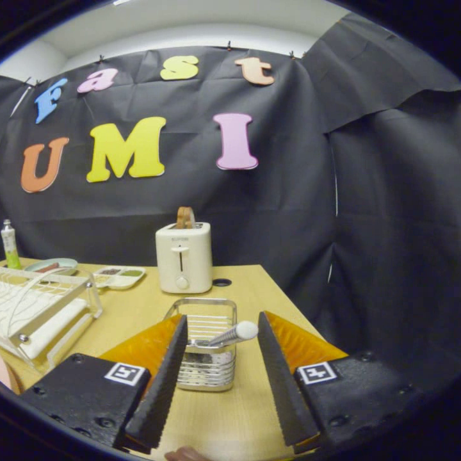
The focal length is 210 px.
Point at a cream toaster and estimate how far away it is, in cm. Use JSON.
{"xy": [182, 244], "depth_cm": 41.8}
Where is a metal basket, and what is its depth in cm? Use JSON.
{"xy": [208, 362], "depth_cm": 15.1}
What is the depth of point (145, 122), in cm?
70.8
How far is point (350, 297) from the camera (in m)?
0.69
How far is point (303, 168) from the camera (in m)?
0.79
